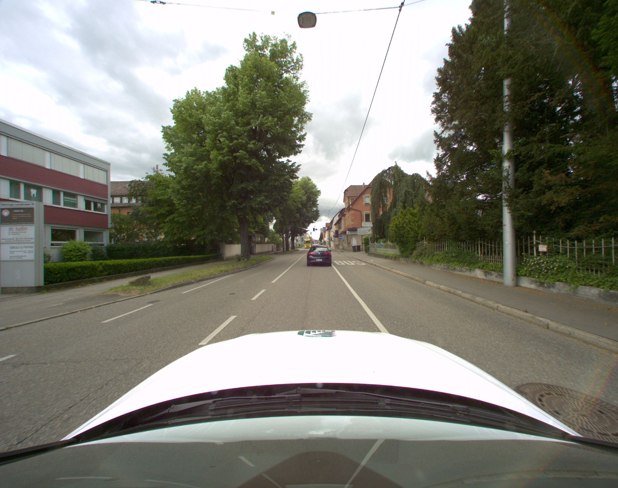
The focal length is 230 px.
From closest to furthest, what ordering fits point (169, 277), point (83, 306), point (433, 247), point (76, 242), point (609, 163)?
1. point (609, 163)
2. point (83, 306)
3. point (169, 277)
4. point (433, 247)
5. point (76, 242)

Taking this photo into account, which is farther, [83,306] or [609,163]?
[83,306]

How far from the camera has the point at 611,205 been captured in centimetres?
581

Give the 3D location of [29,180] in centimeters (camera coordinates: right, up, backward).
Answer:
(-2174, 467, -1771)

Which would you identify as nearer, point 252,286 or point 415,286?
point 415,286

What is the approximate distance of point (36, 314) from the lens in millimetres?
6018

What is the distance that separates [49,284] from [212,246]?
1567cm

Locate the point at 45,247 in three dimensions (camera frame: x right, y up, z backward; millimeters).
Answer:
(-9661, -160, -8353)

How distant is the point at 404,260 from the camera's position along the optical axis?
16.2 m

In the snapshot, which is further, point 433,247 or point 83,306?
point 433,247

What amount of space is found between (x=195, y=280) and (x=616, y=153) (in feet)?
43.4

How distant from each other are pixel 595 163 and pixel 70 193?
31870 mm

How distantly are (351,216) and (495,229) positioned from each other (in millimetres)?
32094

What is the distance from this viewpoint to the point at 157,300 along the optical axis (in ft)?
24.4

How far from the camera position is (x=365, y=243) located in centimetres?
3247

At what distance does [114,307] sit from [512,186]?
1227 cm

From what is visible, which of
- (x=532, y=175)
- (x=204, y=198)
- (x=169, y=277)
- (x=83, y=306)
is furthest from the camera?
(x=204, y=198)

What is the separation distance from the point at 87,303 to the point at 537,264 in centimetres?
1319

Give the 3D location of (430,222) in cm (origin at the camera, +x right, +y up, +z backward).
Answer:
(594, 103, -1174)

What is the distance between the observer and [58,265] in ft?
29.6

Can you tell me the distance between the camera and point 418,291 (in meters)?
7.38

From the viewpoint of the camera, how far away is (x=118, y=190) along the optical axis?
39.4 metres

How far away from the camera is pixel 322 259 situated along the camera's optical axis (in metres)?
15.3
